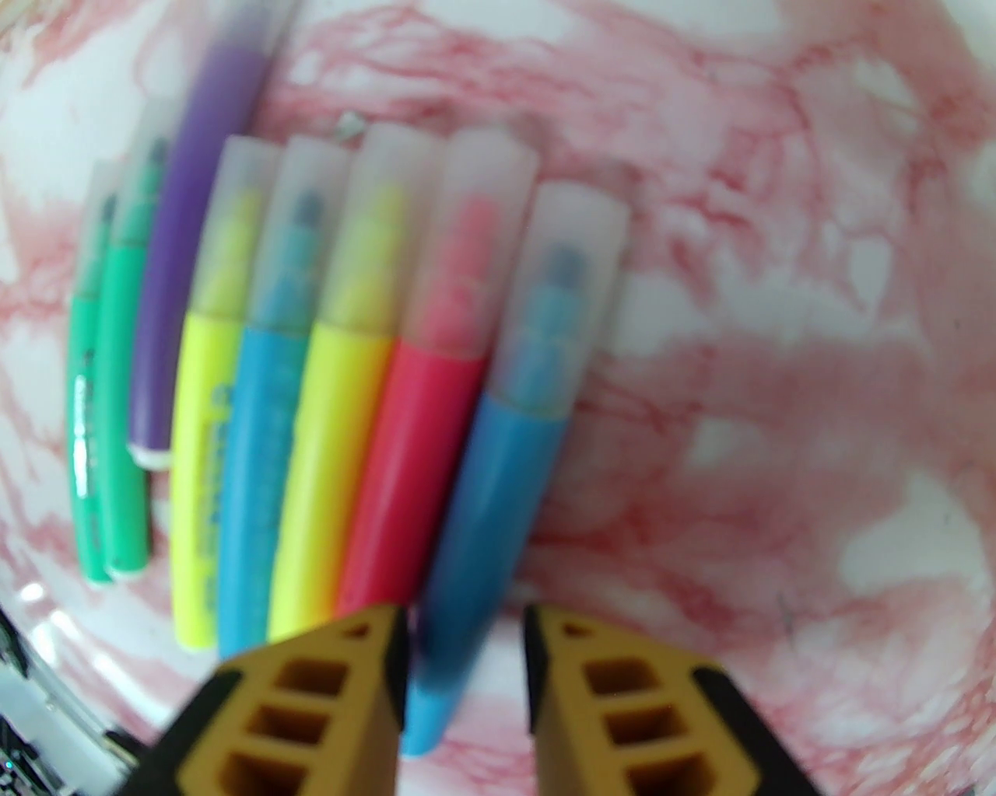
Say how far the tool tip is from the blue pen @ [498, 483].
A) 3.3cm
B) 2.0cm
A
